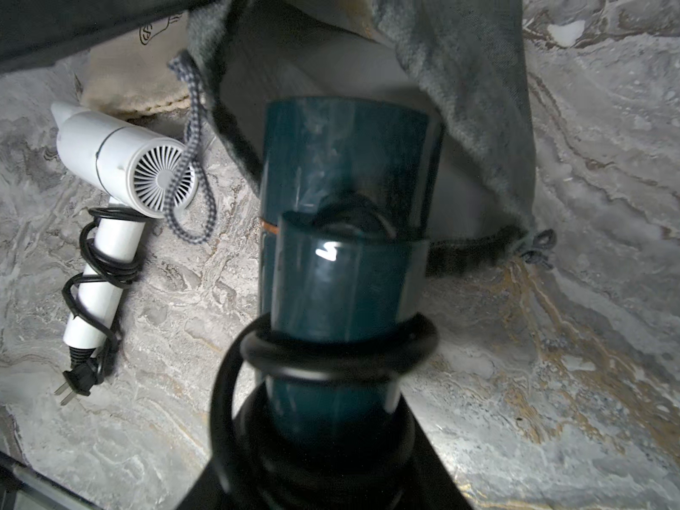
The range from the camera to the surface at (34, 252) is 0.339 m.
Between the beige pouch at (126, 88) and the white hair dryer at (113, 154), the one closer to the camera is the white hair dryer.
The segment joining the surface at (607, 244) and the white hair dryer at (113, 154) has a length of 0.356 m.
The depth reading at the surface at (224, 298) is 0.252 m.
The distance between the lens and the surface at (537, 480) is 0.175 m.
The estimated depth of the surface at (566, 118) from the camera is 0.194 m.
